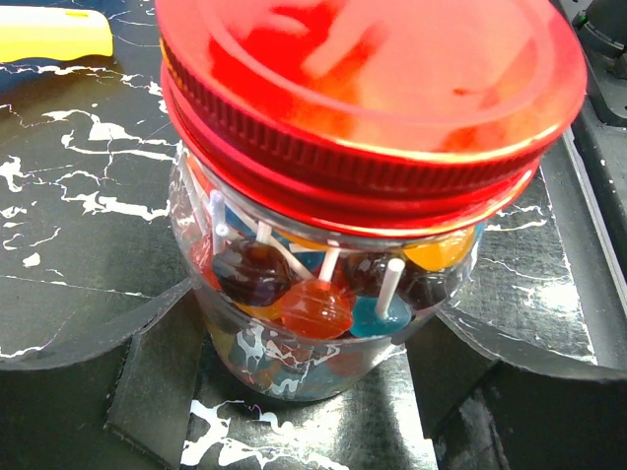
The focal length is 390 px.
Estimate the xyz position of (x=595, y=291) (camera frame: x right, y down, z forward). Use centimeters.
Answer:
(15.1, 3.0, 20.3)

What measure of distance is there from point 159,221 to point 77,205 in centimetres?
4.0

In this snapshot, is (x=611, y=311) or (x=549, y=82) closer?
(x=549, y=82)

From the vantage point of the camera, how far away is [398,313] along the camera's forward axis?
8.2 cm

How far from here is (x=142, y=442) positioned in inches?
3.46

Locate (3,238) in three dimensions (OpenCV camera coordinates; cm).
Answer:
(-13.9, 0.2, 17.0)

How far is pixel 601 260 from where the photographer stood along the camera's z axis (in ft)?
0.714

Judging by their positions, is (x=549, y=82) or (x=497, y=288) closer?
(x=549, y=82)

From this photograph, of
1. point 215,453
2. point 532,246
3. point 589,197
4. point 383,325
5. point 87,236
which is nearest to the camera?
point 383,325

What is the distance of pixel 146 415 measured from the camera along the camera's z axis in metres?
0.089

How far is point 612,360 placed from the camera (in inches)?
7.05

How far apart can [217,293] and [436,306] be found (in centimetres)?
5.0

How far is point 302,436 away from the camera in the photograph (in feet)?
0.471

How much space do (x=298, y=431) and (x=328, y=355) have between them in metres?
0.068

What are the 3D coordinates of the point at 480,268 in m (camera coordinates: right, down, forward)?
(0.084, 0.017, 0.193)

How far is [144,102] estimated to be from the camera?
0.734ft

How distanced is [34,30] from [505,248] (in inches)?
10.92

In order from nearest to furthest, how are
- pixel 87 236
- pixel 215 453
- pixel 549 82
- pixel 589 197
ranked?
pixel 549 82 → pixel 215 453 → pixel 87 236 → pixel 589 197

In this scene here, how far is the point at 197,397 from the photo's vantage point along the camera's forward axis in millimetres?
146

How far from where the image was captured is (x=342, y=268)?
0.231ft

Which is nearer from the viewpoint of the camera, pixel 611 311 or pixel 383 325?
pixel 383 325

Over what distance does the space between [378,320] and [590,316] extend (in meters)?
0.171

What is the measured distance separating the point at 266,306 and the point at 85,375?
0.112ft
